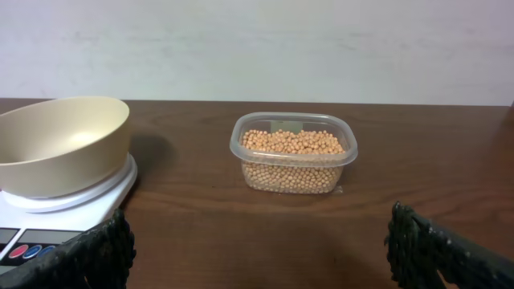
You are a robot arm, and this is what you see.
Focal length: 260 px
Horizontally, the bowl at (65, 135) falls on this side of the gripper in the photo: left
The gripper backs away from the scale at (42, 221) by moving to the right.
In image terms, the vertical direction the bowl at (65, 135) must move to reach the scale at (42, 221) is down.
